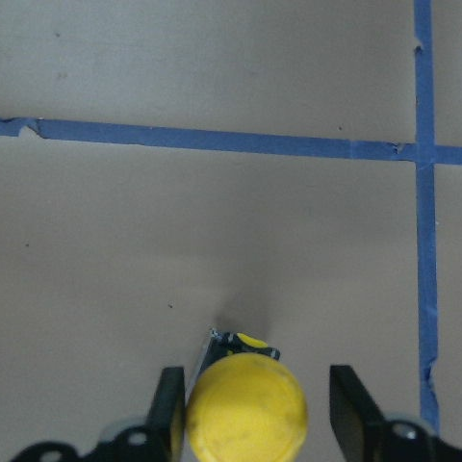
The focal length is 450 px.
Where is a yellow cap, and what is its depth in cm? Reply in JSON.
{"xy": [247, 404], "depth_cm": 14.1}
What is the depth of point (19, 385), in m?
0.206
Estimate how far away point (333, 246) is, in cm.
22.5
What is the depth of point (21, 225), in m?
0.214
